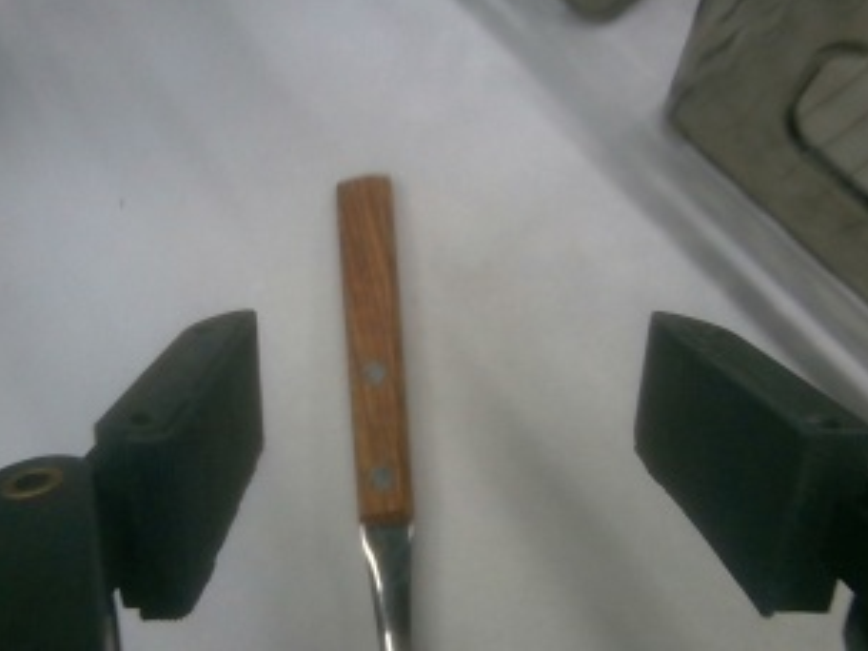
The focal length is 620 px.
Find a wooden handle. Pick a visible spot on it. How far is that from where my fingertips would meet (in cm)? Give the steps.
Where the fingertips would meet: at (442, 344), depth ≈ 11.2 cm
Wooden handle: at (366, 198), depth ≈ 18.3 cm
Forward = object depth − fingertip depth = 18.3 − 11.2 = 7.1 cm
Right of the fingertips ≈ -1.6 cm
Down from the fingertips ≈ -3.9 cm
Distance = √(forward² + right² + down²) = √(7.1² + (-1.6)² + (-3.9)²) = 8.3 cm
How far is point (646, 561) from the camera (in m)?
0.15
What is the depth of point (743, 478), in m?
0.07
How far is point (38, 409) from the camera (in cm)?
19.1
